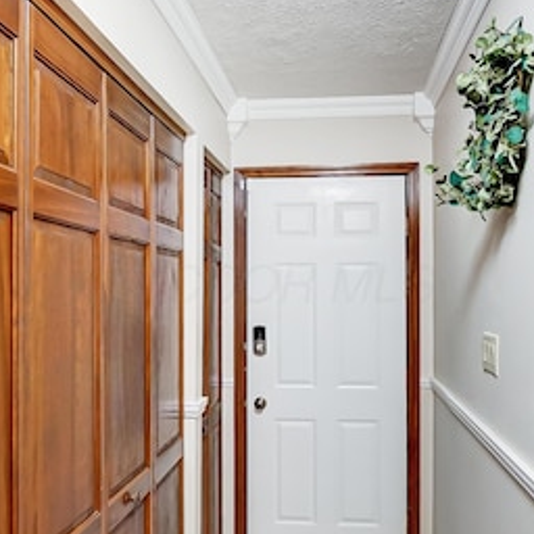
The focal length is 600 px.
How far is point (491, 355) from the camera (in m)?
1.772
